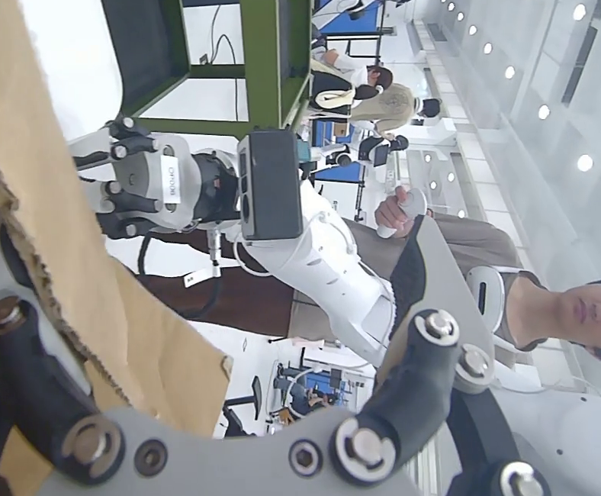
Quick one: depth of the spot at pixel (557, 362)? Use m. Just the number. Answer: 4.54
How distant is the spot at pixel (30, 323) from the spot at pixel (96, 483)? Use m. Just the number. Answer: 0.04
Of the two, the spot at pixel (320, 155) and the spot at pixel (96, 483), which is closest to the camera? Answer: spot at pixel (96, 483)
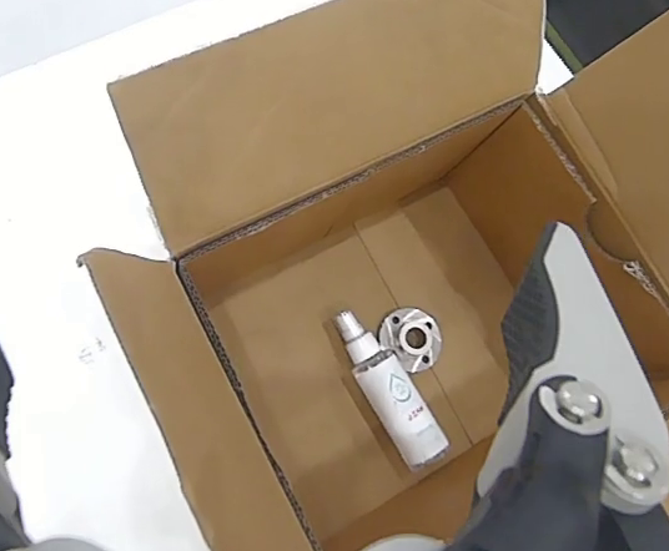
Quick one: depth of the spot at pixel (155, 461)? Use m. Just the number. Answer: 0.43
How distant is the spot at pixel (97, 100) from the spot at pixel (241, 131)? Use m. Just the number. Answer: 0.23
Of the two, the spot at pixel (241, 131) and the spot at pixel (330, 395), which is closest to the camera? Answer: spot at pixel (241, 131)
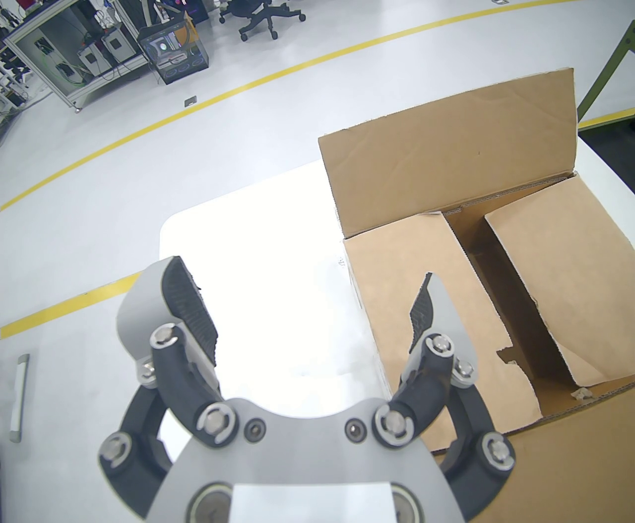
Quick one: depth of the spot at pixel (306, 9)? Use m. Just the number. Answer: 2.34
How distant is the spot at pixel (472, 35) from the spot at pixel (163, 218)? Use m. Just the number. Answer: 2.66
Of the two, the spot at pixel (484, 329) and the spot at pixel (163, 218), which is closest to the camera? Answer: spot at pixel (484, 329)
